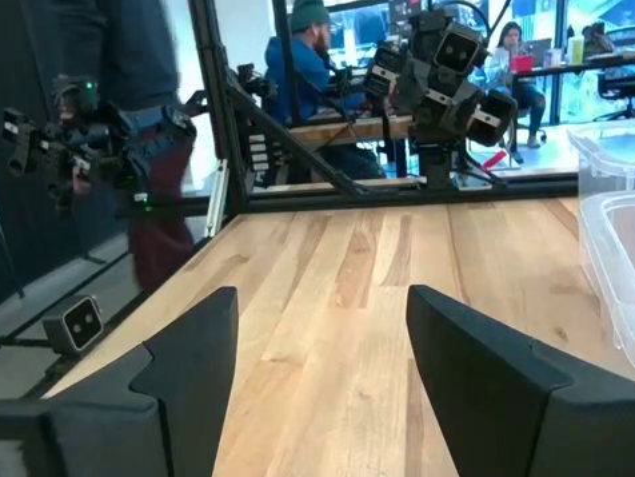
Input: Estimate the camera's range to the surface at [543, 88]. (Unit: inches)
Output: Approx. 155.4 inches
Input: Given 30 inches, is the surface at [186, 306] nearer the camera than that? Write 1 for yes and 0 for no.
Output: 1
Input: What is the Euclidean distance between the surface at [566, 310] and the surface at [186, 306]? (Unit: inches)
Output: Approx. 15.8 inches
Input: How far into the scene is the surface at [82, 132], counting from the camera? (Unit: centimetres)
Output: Approx. 79.1 centimetres
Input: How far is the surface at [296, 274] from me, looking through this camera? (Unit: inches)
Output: Approx. 22.0 inches
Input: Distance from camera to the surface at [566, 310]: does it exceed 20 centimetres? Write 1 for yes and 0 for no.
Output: 1
